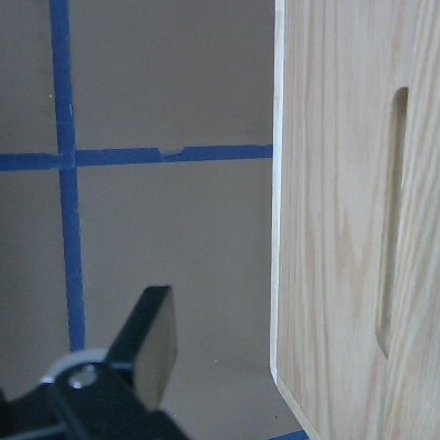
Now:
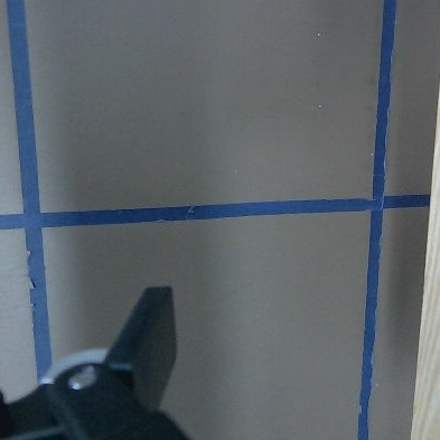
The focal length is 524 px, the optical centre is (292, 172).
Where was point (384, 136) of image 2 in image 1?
[66, 72]
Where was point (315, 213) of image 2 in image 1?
out of view
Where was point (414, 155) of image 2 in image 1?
[113, 98]
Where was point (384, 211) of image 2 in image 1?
[78, 169]
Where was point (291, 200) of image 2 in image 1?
out of view
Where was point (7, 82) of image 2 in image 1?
out of view
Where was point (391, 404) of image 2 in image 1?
hidden
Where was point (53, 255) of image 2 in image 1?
out of view
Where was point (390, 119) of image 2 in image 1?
[72, 50]
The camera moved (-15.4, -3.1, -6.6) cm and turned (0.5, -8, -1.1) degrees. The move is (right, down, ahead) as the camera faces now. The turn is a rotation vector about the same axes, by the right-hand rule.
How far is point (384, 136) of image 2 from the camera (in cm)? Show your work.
Match in image 1: (66, 72)
Lens distortion: small
Without the rotation = (66, 72) rotated by (-0.5, 8, 1.1) degrees = (150, 78)
Shift in x = 150 - 384 = -234 px
Pixels from centre = 150 - 292 = -142 px
Depth = (focal length · move right - pixels from centre · move ahead) / shift = (524 · (-15.4) - (-142) · (-6.6)) / (-234) = (-8069.6 - 937.2) / (-234) = -9006.8 / (-234) = 38.5 cm
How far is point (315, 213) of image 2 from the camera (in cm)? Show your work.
Match in image 1: out of view, so can't triangulate
Depth ≈ 38.4 cm
